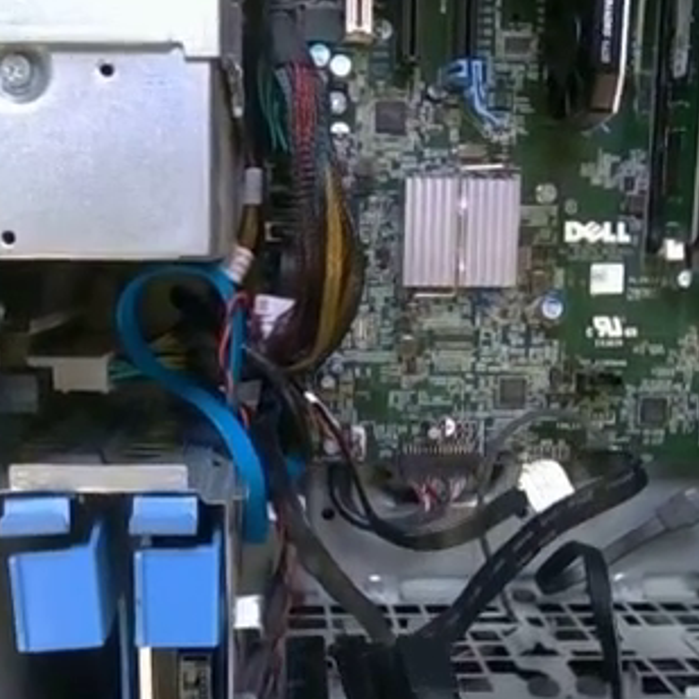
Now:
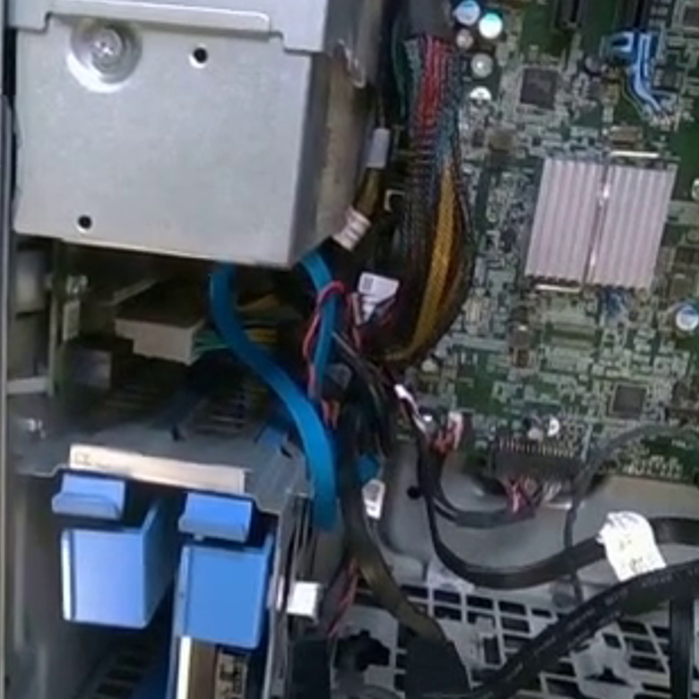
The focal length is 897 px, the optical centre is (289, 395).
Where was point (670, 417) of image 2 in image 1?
[551, 402]
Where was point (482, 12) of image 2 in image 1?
[332, 54]
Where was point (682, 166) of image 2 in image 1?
[524, 174]
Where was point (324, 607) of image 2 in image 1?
[268, 618]
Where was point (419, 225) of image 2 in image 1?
[312, 232]
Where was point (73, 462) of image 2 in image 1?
[13, 484]
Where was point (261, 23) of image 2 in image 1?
[161, 36]
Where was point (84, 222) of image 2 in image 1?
[8, 237]
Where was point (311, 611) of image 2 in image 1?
[256, 623]
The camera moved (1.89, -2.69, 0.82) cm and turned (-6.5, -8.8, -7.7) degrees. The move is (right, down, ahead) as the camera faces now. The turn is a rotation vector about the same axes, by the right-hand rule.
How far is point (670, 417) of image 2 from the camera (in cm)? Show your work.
Match in image 1: (551, 402)
Lens distortion: small
Corrected for the turn = (551, 402) rotated by (6.5, 8.8, 7.7) degrees = (713, 344)
Parallax in y = 344 - 417 = -73 px
Pixels from centre = 344 - 395 = -51 px
Depth = (focal length × move down - pixels from centre × move ahead) / parallax = (897 × (-2.69) - (-51) × 0.82) / (-73) = (-2412.93 - (-41.82)) / (-73) = -2371.11 / (-73) = 32.5 cm
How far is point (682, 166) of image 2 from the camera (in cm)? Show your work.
Match in image 1: (524, 174)
Lens distortion: small
Corrected for the turn = (524, 174) rotated by (6.5, 8.8, 7.7) degrees = (728, 93)
Parallax in y = 93 - 166 = -73 px
Pixels from centre = 93 - 395 = -302 px
Depth = (focal length × move down - pixels from centre × move ahead) / parallax = (897 × (-2.69) - (-302) × 0.82) / (-73) = (-2412.93 - (-247.64)) / (-73) = -2165.29 / (-73) = 29.7 cm
